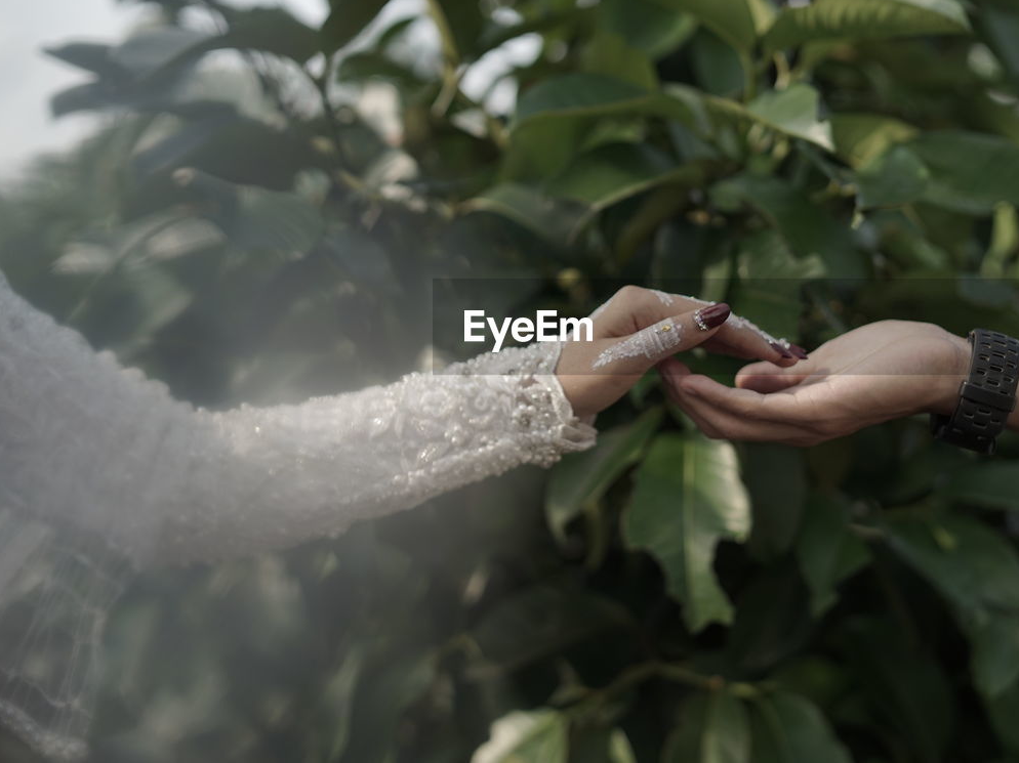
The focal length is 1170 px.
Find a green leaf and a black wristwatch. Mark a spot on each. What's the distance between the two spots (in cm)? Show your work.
Green leaf: at (867, 15), depth ≈ 83.7 cm
Black wristwatch: at (982, 393), depth ≈ 68.0 cm
Gap in the image plane ≈ 26.4 cm
Depth gap = 83.7 - 68.0 = 15.7 cm
Total distance = √(gap in the image plane² + depth gap²) = √(26.4² + 15.7²) = 30.7 cm
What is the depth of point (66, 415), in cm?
73.9
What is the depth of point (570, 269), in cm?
94.4
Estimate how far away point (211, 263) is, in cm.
95.6
